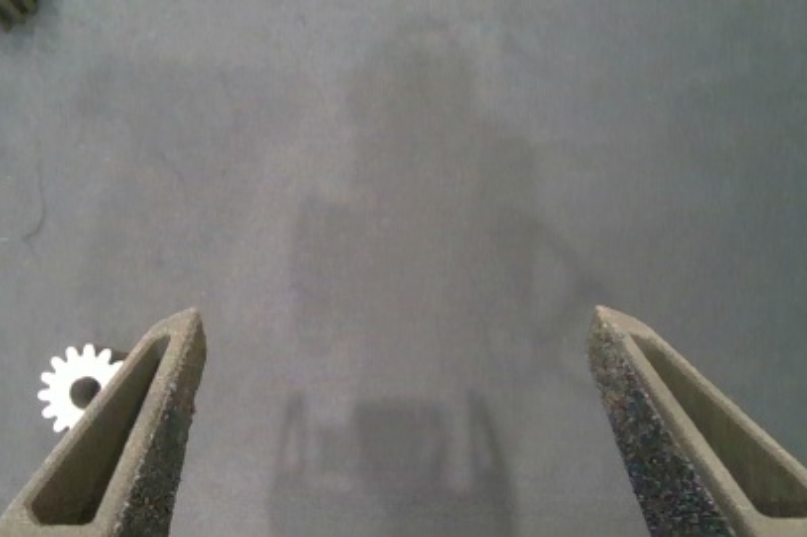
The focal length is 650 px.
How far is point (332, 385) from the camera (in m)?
0.298
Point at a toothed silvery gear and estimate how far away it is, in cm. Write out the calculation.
Position in the image: (82, 373)
Edges: (45, 414), (96, 351)
Size in pixels = sqrt((96 - 45)^2 + (414 - 351)^2) = 81 px
Actual size ≈ 3.5 cm
Distance = focal length * actual size / size in pixels = 650 * 3.5 / 81 = 28.1 cm
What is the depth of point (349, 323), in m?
0.299
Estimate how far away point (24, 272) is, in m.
0.306
